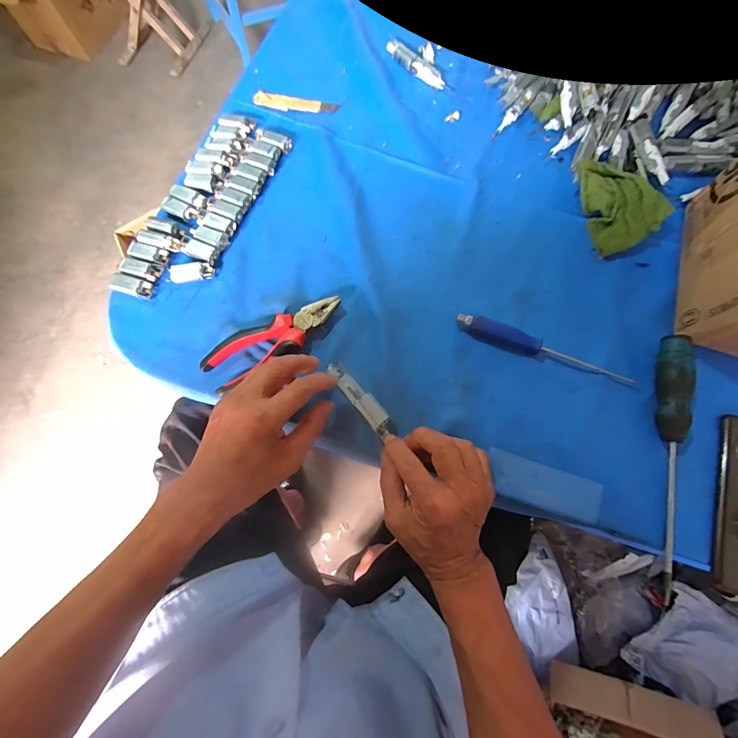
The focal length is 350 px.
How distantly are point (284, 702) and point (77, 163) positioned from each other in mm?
1581

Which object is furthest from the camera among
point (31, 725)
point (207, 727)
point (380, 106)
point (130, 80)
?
point (130, 80)

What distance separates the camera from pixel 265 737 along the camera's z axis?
26.5cm

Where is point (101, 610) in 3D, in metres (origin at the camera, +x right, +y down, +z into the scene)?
(-0.187, 0.169, 0.248)

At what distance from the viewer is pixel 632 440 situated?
35.0cm

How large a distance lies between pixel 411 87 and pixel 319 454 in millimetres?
817

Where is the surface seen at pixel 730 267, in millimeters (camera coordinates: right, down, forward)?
(347, -98, 339)

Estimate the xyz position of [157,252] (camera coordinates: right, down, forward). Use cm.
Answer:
(-24.0, -13.3, 40.2)

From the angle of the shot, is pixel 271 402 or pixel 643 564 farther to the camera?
pixel 643 564

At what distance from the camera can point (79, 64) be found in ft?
4.302

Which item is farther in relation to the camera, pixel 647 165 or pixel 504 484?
pixel 647 165

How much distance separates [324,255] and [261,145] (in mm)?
173

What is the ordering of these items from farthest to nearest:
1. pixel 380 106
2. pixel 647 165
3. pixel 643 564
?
pixel 643 564
pixel 380 106
pixel 647 165

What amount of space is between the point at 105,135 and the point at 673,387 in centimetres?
166.9

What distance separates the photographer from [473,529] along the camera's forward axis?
31.0cm

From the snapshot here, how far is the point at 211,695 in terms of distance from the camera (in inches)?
11.46

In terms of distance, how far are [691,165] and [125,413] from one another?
1310 mm

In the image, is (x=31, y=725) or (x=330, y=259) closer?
(x=31, y=725)

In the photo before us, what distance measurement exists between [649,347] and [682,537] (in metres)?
0.185

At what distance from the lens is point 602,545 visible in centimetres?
79.5

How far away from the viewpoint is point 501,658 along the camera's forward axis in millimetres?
286

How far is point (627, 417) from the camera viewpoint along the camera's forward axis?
0.357m

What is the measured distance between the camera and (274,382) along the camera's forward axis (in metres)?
0.303
